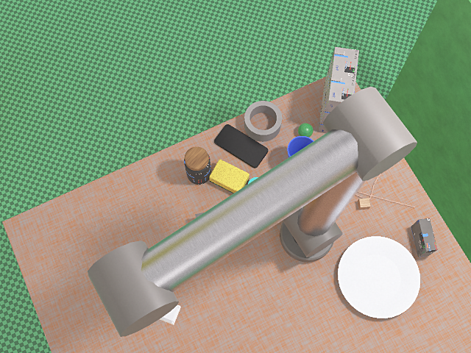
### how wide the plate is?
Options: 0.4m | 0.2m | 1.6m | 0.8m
0.2m

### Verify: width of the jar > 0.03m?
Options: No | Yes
Yes

